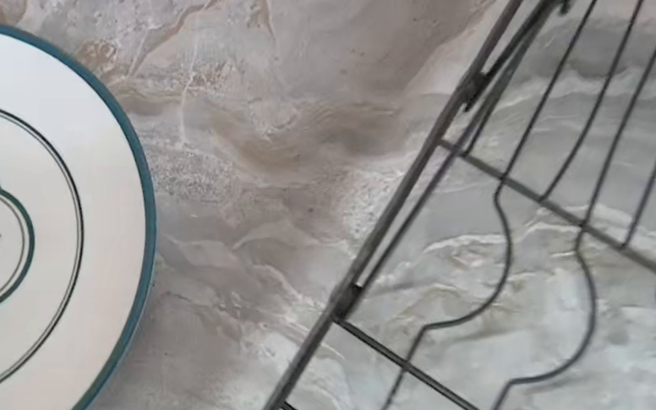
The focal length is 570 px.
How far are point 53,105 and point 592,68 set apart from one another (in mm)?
268

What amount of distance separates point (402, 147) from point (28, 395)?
19.8 centimetres

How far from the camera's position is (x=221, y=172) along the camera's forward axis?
0.262 metres

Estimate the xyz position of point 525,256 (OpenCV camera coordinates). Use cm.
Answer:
(8.4, 2.4, 27.7)

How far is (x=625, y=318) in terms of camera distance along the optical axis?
0.275 meters

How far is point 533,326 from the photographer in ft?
0.864

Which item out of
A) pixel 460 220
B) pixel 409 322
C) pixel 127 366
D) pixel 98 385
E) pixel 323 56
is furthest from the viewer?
pixel 323 56

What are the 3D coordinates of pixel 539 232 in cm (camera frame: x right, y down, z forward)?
(9.2, 1.4, 28.4)

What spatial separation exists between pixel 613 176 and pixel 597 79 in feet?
0.172

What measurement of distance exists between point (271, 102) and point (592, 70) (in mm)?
166

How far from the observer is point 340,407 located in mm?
230

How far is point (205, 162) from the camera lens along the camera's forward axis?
26.2cm

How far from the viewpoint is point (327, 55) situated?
0.993 feet

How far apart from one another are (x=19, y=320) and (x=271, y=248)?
11.2 centimetres

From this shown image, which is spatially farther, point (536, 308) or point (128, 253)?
point (536, 308)

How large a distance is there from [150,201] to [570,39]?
237 mm

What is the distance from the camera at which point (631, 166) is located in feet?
1.019

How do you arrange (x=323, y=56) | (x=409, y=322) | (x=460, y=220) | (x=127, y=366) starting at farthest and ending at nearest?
(x=323, y=56) > (x=460, y=220) > (x=409, y=322) > (x=127, y=366)

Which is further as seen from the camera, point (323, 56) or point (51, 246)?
point (323, 56)

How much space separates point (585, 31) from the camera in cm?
34.3

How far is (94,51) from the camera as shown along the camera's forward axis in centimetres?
27.5

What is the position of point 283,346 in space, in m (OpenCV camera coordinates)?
(-0.020, 0.056, 0.235)

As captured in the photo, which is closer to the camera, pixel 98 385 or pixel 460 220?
pixel 98 385
